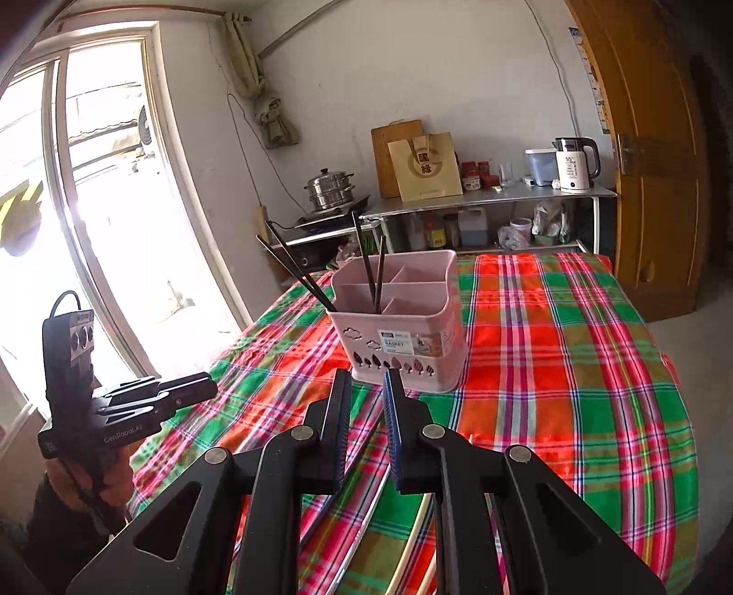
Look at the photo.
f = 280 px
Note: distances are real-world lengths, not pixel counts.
Distance of pixel (287, 195) relative to pixel (341, 224)?
Answer: 0.63 metres
Camera-to-pixel (318, 247) range?
Answer: 1.61 metres
Can you estimate how far pixel (356, 289) is from pixel (318, 247)?
Answer: 1.32 metres
i need the depth for pixel (356, 289)
Answer: 0.36 metres
Of pixel (287, 195) and pixel (341, 224), which lies nearer to the camera?
Answer: pixel (341, 224)
Depth to pixel (489, 245), please.
Answer: 1.43 metres
Now find how far pixel (200, 226) is from pixel (489, 245).
Answer: 1.57 metres
Estimate the distance from the camera to pixel (200, 226).
Answer: 1.27 metres
